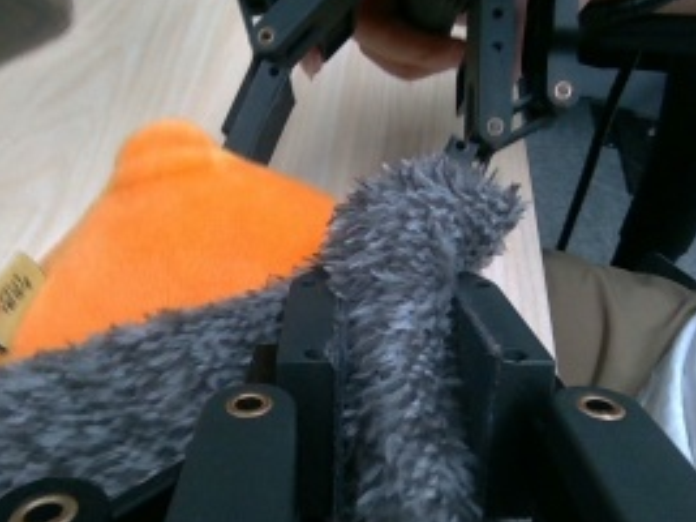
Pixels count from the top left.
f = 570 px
The distance between the lens and the spot at pixel 40,184 is 256mm.
Relative to the spot at pixel 538,92, the spot at pixel 686,298 is further back by 222mm.
From the lens, the spot at pixel 89,30 is about 333mm away.
In camera coordinates, the spot at pixel 520,249 has a depth of 272mm.
Comparing how far the spot at pixel 251,272 and the spot at pixel 259,460 are from the camera, the nearer is the spot at pixel 259,460.
The Euclidean distance from the spot at pixel 538,92 to the spot at pixel 686,298 measures 294mm.
